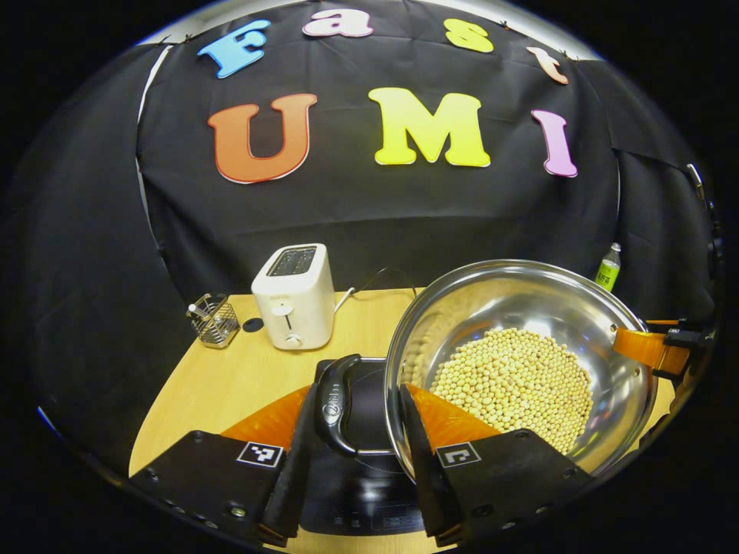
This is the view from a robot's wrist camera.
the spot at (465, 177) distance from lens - 59.3 cm
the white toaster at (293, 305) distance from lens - 37.5 cm
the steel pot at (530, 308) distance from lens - 21.8 cm
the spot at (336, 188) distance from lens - 59.0 cm
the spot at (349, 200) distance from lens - 60.6 cm
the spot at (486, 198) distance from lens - 61.8 cm
